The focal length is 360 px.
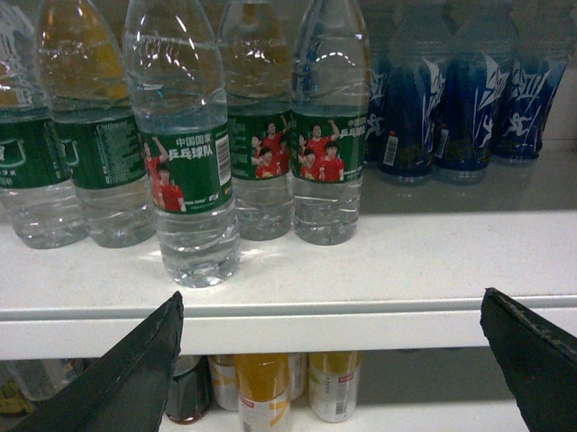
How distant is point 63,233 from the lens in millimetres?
324

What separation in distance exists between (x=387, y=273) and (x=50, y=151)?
0.29 meters

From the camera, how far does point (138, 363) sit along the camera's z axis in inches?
2.91

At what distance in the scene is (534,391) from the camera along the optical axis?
8.1 centimetres

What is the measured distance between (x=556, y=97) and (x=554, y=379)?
1.915ft

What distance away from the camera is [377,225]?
0.36 m

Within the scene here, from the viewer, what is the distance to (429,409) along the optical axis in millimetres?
498

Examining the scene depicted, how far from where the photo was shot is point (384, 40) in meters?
0.41

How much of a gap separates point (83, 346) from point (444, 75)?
430 mm

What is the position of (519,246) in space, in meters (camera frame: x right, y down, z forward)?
(0.205, 0.020, 0.328)

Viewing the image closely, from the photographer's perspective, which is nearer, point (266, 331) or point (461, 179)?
point (266, 331)

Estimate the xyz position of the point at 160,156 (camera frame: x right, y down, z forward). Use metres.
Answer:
(-0.083, -0.042, 0.222)

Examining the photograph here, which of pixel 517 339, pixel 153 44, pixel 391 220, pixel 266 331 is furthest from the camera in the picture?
pixel 391 220

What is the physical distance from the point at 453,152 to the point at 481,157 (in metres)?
0.03

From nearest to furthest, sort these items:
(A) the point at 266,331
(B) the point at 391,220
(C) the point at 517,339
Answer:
(C) the point at 517,339 < (A) the point at 266,331 < (B) the point at 391,220

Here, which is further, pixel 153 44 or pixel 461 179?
pixel 461 179

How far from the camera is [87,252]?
0.32 metres

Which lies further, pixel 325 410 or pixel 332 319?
pixel 325 410

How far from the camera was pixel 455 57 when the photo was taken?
0.39 m

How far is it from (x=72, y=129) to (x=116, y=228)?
90 mm

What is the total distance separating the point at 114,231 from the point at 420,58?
35.0 cm

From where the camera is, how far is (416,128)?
1.367ft

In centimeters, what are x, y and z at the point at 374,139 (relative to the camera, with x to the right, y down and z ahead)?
(10.3, -11.0, 46.8)
